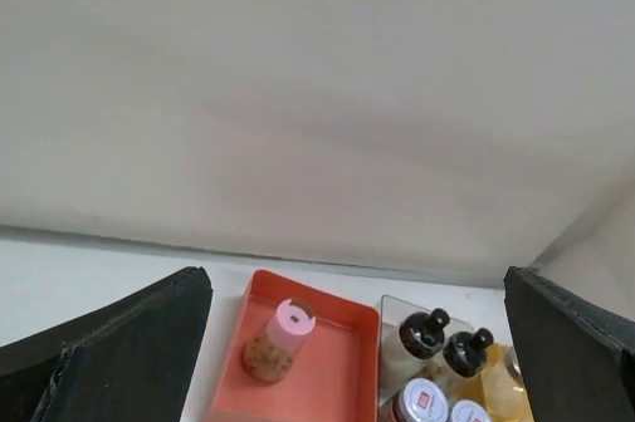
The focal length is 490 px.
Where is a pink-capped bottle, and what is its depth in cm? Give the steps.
Position in the image: (269, 353)
Opposite edges: (265, 327), (296, 353)
Size in the image = √((296 - 265)² + (353 - 327)²) = 40 px
Physical size ≈ 4.6 cm
Distance from the camera = focal length × physical size / size in the image = 490 × 4.6 / 40 = 56.4 cm
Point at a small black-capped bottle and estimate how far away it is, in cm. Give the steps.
Position in the image: (418, 338)
Opposite edges: (393, 330), (424, 361)
Size in the image = √((424 - 393)² + (361 - 330)²) = 44 px
Physical size ≈ 5.5 cm
Distance from the camera = focal length × physical size / size in the image = 490 × 5.5 / 44 = 61.2 cm
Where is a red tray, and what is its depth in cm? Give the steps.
Position in the image: (323, 407)
Opposite edges: (229, 348), (376, 397)
Size in the image = √((376 - 229)² + (397 - 348)²) = 155 px
Physical size ≈ 19.0 cm
Distance from the camera = focal length × physical size / size in the image = 490 × 19.0 / 155 = 60.1 cm
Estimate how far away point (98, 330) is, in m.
0.093
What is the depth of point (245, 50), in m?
0.482
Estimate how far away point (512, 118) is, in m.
0.653
